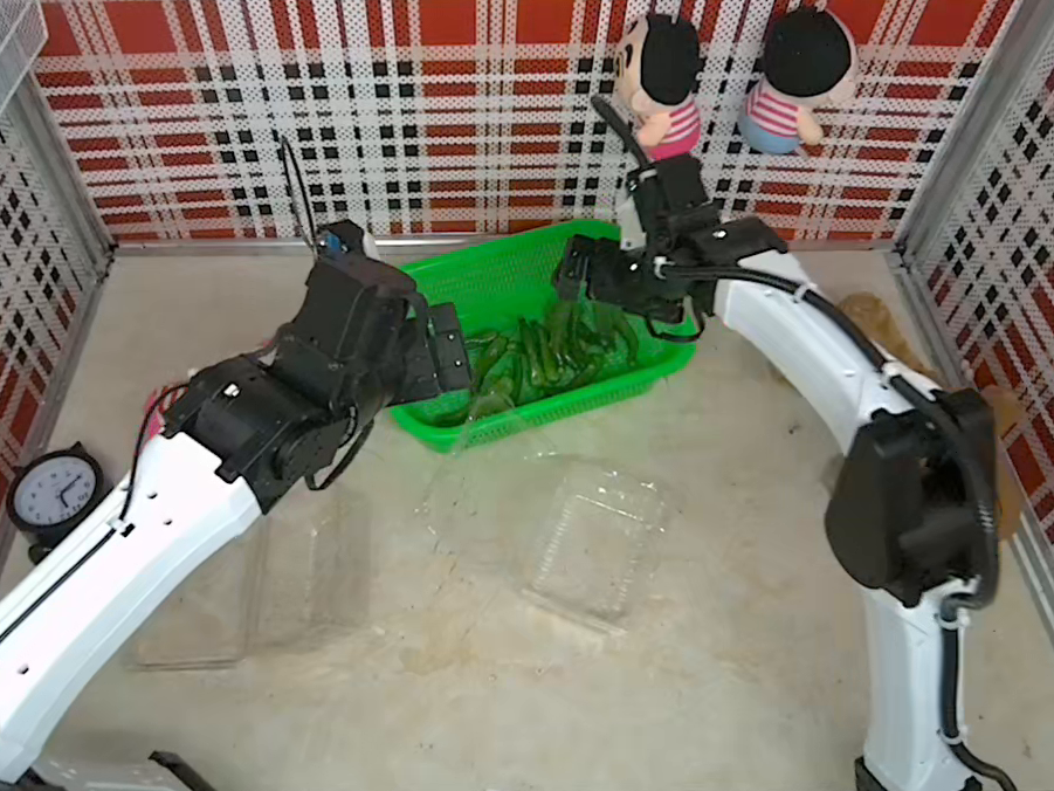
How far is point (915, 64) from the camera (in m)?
1.063
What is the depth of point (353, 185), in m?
1.231
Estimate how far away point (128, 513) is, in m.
0.458
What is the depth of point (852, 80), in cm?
93.8
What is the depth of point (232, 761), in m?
0.811
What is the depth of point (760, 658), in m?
0.867
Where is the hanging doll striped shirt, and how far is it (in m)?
(808, 57), 0.940 m
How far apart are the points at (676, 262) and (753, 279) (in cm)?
7.0
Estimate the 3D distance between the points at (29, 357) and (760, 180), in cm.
101.9
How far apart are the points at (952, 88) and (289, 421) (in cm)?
99.3
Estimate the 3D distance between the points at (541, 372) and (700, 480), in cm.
22.8
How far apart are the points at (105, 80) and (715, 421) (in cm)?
86.1
